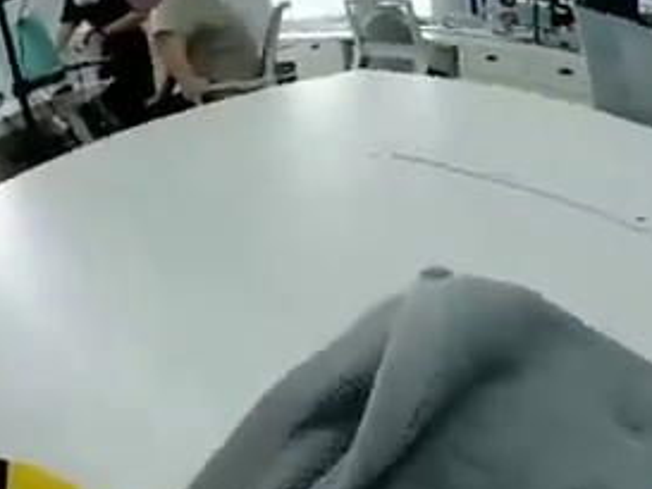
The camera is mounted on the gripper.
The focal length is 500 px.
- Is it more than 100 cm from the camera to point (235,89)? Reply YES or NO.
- YES
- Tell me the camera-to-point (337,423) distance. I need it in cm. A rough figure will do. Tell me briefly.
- 15 cm from the camera.
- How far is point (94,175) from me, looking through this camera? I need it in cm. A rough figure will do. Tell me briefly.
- Looks like 52 cm.
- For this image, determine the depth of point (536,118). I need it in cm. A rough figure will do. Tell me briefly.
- Close to 71 cm.
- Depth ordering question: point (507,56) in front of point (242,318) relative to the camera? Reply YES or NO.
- NO
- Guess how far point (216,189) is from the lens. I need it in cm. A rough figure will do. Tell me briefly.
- 42 cm from the camera.
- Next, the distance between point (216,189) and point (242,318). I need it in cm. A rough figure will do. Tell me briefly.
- Estimated: 21 cm.
